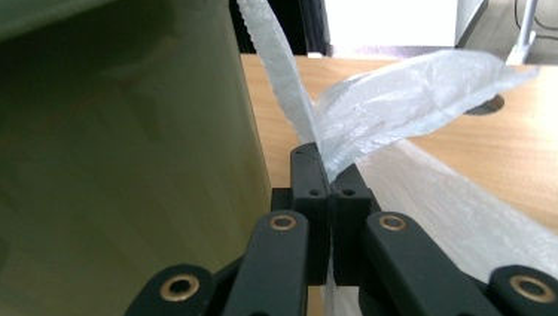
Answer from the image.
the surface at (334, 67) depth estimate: 0.45 m.
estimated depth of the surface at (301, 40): 1.47 m.
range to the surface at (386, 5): 1.59 m.
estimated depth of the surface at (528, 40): 1.43 m.
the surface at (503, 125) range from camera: 0.28 m.
